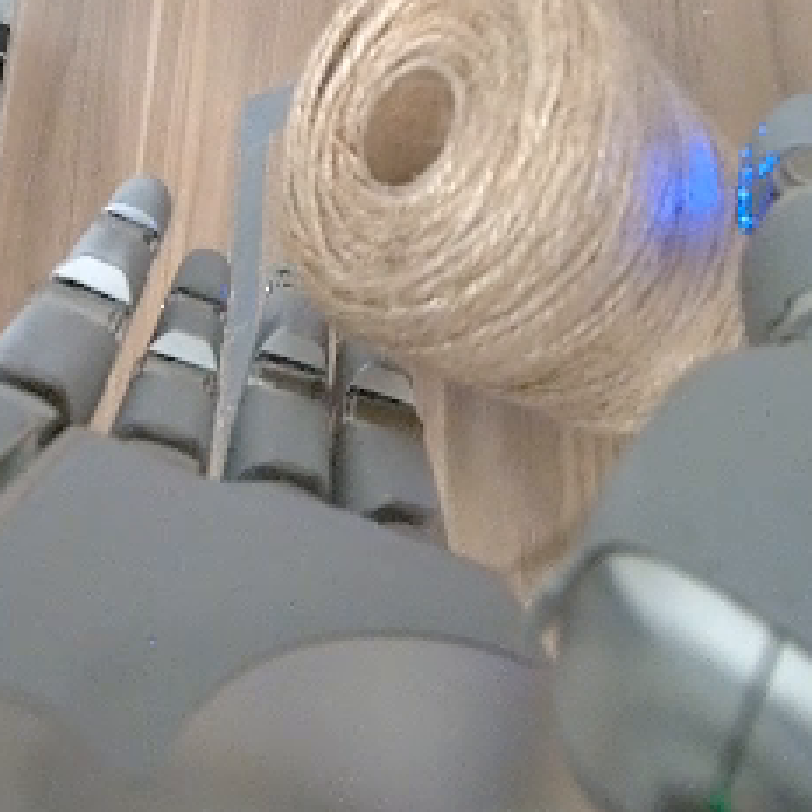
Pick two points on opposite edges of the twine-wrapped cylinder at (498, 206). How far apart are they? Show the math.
True size: about 6.1 cm
Edge pixels: (354, 330), (660, 69)
Size in pixels = sqrt((660 - 354)^2 + (330 - 69)^2) = 402 px
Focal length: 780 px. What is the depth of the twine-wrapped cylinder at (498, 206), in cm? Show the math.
Depth = focal length * true size / size in pixels = 780 * 6.1 / 402 = 11.8 cm
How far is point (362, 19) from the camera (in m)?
0.141
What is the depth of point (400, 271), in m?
0.123
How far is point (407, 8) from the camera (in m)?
0.133
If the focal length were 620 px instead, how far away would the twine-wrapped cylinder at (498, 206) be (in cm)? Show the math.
Depth = focal length * true size / size in pixels = 620 * 6.1 / 402 = 9.4 cm
